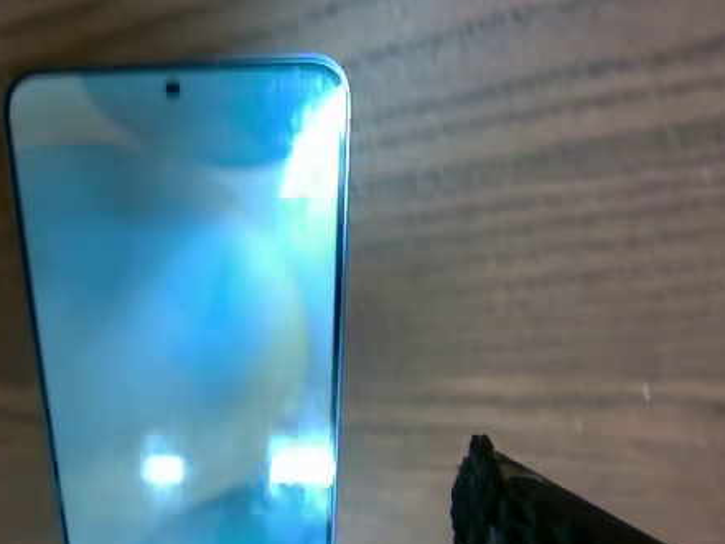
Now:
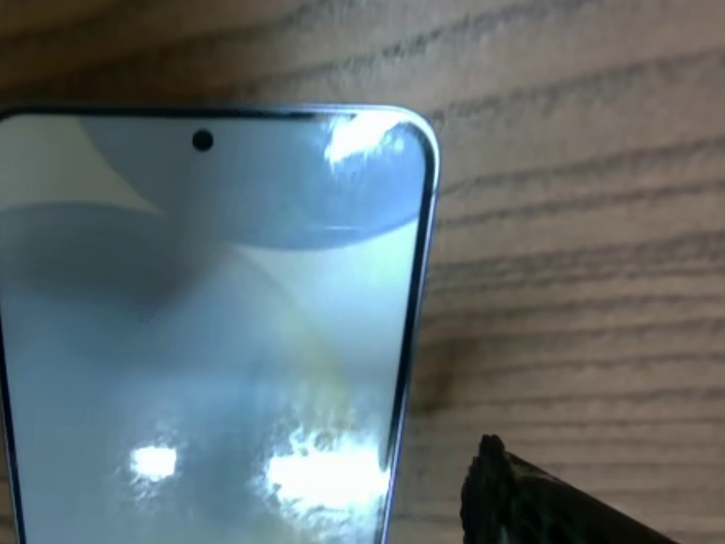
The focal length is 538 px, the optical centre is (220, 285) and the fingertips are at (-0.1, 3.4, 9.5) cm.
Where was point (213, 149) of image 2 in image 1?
[181, 95]
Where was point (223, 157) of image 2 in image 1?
[188, 102]
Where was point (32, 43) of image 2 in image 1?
[42, 25]
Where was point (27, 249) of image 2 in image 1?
[49, 191]
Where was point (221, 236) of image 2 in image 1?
[192, 167]
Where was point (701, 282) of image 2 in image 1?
[567, 187]
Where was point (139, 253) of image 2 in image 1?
[131, 182]
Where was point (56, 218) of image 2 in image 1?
[68, 156]
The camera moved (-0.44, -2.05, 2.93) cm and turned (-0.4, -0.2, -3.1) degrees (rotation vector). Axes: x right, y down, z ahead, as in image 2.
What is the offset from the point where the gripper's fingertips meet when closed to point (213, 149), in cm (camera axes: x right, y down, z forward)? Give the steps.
Match in image 1: (181, 95)
Lens distortion: small
Without the rotation = (181, 95) rotated by (0.4, 0.2, 3.1) degrees = (193, 89)
Parallax in y = 89 - 149 = -60 px
Pixels from centre = 89 - 285 = -196 px
Depth = (focal length · move down - pixels from centre · move ahead) / parallax = (538 · (-2.05) - (-196) · 2.93) / (-60) = (-1102.9 - (-574.28)) / (-60) = -528.62 / (-60) = 8.8 cm
Right of the camera = (x - centre x) · depth / focal length = (213 - 220) · 8.8 / 538 = -0.1 cm
Down from the camera = (y - centre y) · depth / focal length = (149 - 285) · 8.8 / 538 = -2.2 cm
From the fingertips = (right, down, depth) - fingertips = (-0.1, -2.2, 8.8) - (-0.1, 3.4, 9.5) = (0.0, -5.6, -0.7) cm
Between the fingers? no
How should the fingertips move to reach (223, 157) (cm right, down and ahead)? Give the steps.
Match in image 1: (188, 102)
Lens distortion: small
Without the rotation = (188, 102) rotated by (0.4, 0.2, 3.1) degrees = (200, 96)
Parallax in y = 96 - 157 = -61 px
Pixels from centre = 96 - 285 = -189 px
Depth = (focal length · move down - pixels from centre · move ahead) / parallax = (538 · (-2.05) - (-189) · 2.93) / (-61) = (-1102.9 - (-553.77)) / (-61) = -549.13 / (-61) = 9.0 cm
Right of the camera = (x - centre x) · depth / focal length = (223 - 220) · 9.0 / 538 = 0.1 cm
Down from the camera = (y - centre y) · depth / focal length = (157 - 285) · 9.0 / 538 = -2.1 cm
From the fingertips = (right, down, depth) - fingertips = (0.1, -2.1, 9.0) - (-0.1, 3.4, 9.5) = (0.2, -5.5, -0.5) cm
Between the fingers? no
